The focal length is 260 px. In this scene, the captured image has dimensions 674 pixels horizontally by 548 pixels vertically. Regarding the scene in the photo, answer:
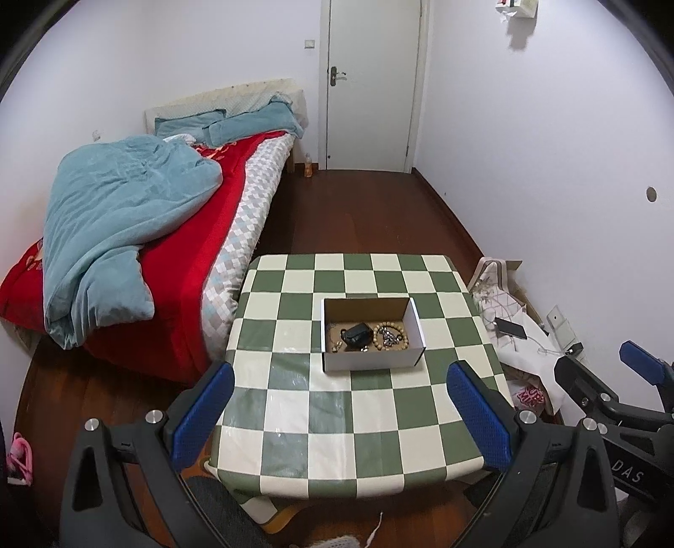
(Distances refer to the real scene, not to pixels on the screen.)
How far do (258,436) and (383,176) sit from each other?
7.527ft

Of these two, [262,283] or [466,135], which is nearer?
[262,283]

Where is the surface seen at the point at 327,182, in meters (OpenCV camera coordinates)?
(-0.100, -0.864, 2.046)

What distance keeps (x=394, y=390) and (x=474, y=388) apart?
36.2 centimetres

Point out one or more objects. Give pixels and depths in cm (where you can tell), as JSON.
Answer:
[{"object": "white cardboard box", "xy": [371, 361], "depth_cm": 41.8}, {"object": "closed door", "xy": [373, 84], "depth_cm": 167.6}, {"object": "bed", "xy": [169, 236], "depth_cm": 62.3}, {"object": "black wristband", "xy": [357, 335], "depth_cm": 43.9}, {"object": "green-and-white checkered table", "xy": [358, 422], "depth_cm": 37.4}, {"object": "wooden bead bracelet", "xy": [391, 325]}]

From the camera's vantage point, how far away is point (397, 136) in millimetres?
2033

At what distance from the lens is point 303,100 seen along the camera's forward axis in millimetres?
1723

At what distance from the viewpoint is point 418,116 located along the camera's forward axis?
6.182 feet

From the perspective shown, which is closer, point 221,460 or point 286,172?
point 221,460

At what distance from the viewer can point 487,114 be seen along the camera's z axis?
1.01 m

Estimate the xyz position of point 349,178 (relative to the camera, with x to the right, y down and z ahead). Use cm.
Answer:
(9.5, -94.9, 214.0)

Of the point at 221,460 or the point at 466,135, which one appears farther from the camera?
the point at 466,135

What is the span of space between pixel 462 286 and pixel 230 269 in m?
0.59

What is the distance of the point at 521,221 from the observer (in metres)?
0.94

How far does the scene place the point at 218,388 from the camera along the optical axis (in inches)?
3.68

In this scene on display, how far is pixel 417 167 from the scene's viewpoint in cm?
217.9

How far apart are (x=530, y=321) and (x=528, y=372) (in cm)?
29.8

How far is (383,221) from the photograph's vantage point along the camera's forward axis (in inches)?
63.94
